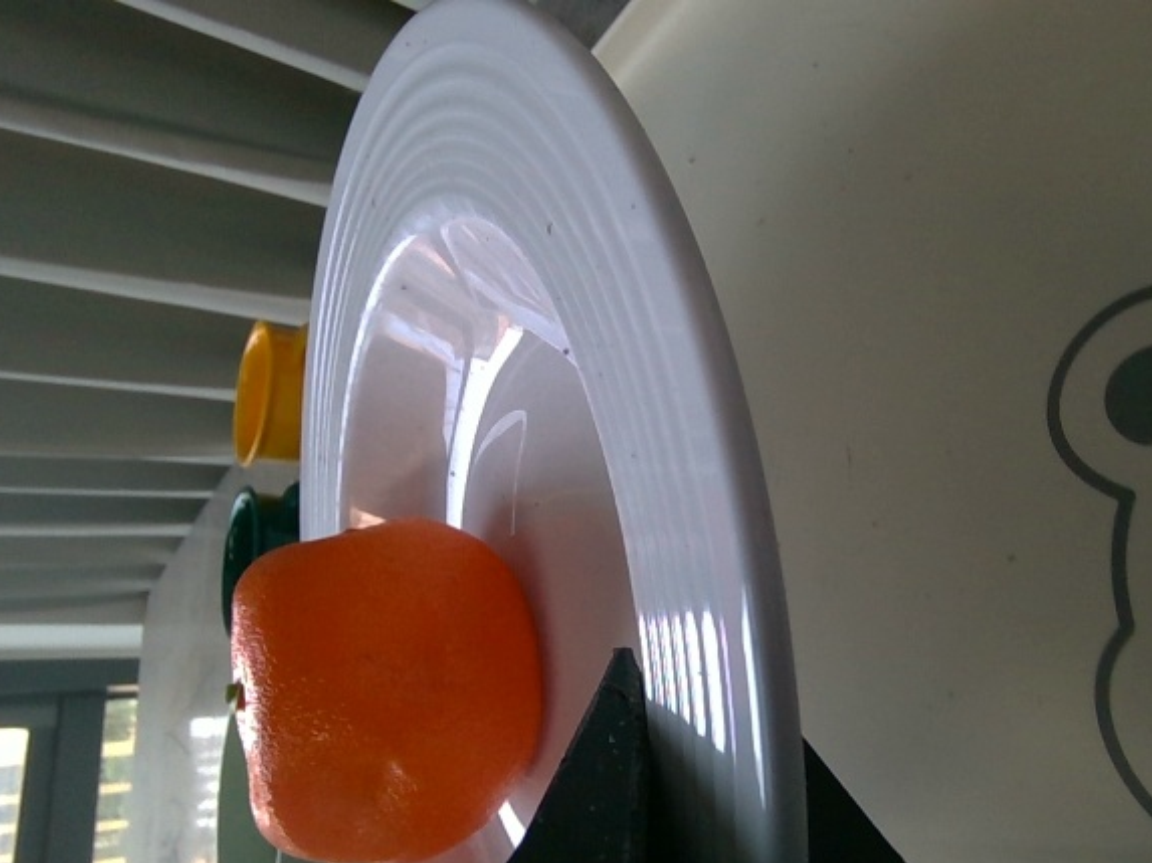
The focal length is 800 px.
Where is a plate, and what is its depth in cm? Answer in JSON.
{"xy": [523, 381], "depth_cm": 16.7}
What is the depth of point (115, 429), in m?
0.68
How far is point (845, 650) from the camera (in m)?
0.17
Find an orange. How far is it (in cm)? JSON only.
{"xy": [385, 648], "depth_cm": 14.6}
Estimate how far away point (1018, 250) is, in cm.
14.5
